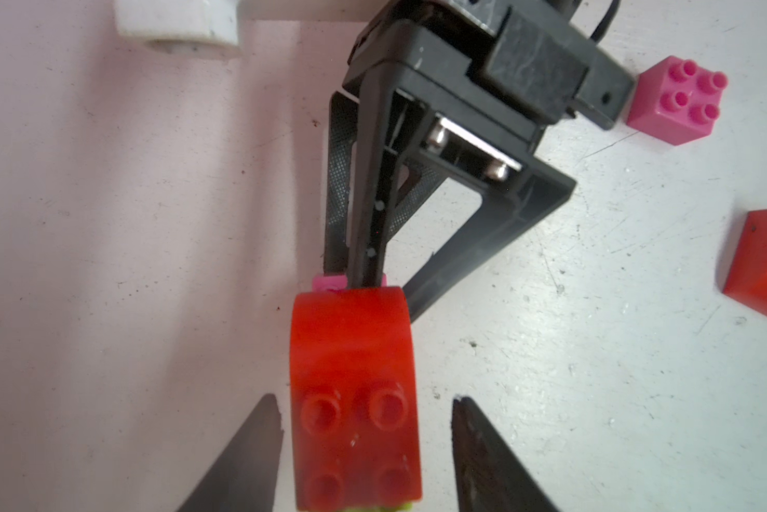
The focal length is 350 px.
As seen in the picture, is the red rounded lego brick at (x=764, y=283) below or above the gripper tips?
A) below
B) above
B)

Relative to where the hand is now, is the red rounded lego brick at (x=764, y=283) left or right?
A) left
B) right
B)

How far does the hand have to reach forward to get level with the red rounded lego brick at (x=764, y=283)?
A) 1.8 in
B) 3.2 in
B)

